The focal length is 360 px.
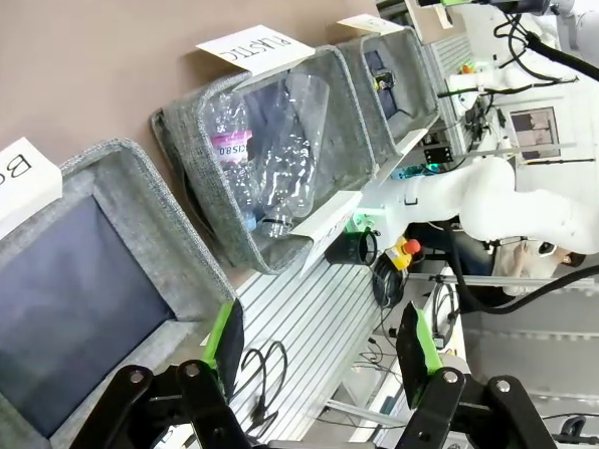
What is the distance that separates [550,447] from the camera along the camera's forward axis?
6.3 cm

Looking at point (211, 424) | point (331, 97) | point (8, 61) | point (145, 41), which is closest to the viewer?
point (211, 424)

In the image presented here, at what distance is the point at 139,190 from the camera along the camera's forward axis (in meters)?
0.319

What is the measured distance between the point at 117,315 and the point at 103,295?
29mm

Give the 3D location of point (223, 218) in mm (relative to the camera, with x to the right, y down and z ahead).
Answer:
(-82, -7, 389)

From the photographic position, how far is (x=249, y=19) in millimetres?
480

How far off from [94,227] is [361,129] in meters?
0.398

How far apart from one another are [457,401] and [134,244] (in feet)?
1.191

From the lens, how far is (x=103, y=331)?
1.130 ft

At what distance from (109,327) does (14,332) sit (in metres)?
0.109

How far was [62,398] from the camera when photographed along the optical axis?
0.967 feet

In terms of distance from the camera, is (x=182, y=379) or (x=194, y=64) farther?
(x=194, y=64)

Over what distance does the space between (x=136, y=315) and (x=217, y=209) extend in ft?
0.509

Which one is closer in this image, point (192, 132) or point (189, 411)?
point (189, 411)

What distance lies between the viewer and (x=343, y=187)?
0.562 meters

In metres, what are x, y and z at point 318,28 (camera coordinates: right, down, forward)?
(0.036, -0.351, 0.590)

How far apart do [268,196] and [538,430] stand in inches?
17.35

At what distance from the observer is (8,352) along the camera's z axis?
25.8cm

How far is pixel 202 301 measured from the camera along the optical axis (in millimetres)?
389

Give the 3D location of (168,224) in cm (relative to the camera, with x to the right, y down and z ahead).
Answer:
(-12.4, -0.1, 33.1)

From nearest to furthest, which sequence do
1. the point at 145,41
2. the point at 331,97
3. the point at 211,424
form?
the point at 211,424
the point at 145,41
the point at 331,97

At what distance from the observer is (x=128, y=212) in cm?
34.7
